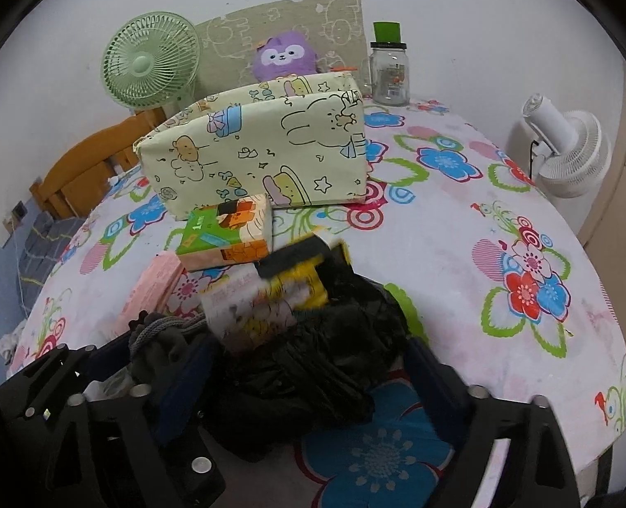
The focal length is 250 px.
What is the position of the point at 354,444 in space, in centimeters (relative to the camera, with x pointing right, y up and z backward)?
(2.0, -9.0, -9.4)

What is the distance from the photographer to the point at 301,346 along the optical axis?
0.098 meters

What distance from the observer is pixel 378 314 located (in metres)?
0.104

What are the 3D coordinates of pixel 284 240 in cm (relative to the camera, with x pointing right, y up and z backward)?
(-2.2, 1.1, -19.6)

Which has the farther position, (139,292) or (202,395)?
(139,292)

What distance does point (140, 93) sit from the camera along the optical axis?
327mm

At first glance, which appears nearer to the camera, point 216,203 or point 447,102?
point 216,203

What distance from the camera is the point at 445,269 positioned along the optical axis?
0.156 m

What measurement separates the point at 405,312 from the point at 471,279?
5.7cm

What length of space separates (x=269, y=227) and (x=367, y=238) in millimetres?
76

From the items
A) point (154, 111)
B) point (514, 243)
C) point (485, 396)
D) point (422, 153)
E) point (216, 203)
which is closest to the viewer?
point (485, 396)

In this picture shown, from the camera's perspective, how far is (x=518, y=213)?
0.185 metres

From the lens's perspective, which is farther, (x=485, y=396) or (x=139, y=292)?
(x=139, y=292)

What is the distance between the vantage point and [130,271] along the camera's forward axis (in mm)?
205

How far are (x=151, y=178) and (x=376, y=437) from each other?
0.261 meters

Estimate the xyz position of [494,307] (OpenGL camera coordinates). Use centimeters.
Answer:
(11.8, -3.2, -13.1)

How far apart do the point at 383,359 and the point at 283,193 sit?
0.154 m

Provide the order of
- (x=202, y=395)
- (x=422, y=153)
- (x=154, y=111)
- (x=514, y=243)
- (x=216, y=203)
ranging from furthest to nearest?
(x=154, y=111) > (x=422, y=153) > (x=216, y=203) > (x=514, y=243) > (x=202, y=395)

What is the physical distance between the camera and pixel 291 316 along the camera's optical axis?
0.111 metres

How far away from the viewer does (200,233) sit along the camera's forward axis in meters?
0.180

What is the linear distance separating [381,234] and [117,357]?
0.200 m

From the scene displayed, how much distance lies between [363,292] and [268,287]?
0.042m

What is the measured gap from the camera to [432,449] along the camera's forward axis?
0.277 feet
